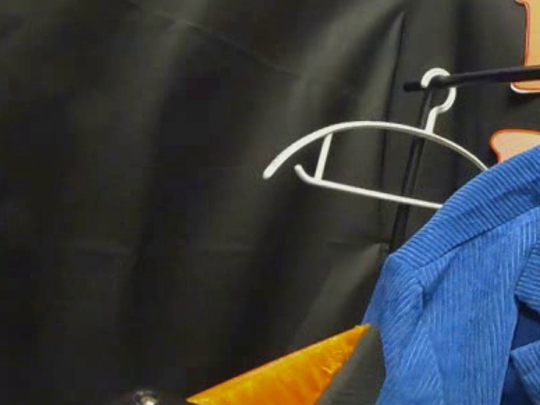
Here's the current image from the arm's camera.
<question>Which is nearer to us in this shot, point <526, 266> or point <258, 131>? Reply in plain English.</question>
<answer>Point <526, 266> is closer.</answer>
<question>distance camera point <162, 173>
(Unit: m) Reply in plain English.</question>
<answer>Estimated at 0.671 meters.</answer>
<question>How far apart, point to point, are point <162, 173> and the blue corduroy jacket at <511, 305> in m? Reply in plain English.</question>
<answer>My estimate is 0.545 meters.</answer>
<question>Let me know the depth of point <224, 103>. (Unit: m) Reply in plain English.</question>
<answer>0.723 meters, roughly.</answer>
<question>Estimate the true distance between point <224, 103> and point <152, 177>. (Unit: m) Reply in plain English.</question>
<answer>I'd say 0.184 meters.</answer>
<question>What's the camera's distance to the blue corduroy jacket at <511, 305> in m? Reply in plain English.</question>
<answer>Looks like 0.233 meters.</answer>
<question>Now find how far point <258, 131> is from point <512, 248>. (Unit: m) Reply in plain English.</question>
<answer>That's roughly 0.593 meters.</answer>
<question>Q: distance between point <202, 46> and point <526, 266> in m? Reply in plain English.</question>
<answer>The distance is about 0.595 meters.</answer>
